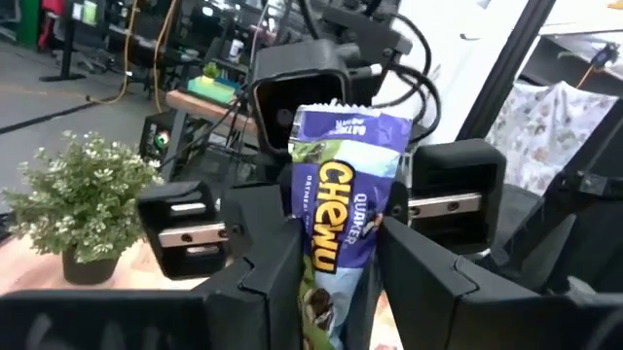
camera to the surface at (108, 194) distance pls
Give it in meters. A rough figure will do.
It's 0.4m away.
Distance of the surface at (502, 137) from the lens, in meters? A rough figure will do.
2.9m, roughly.
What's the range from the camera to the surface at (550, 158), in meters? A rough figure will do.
Close to 2.3m.
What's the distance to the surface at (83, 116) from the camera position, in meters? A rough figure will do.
Roughly 3.4m.
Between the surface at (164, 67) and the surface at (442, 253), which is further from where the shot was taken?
The surface at (164, 67), by depth.
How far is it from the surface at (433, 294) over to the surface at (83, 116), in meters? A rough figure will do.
That's roughly 4.3m.
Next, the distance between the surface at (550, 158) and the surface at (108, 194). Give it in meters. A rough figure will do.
About 2.7m.
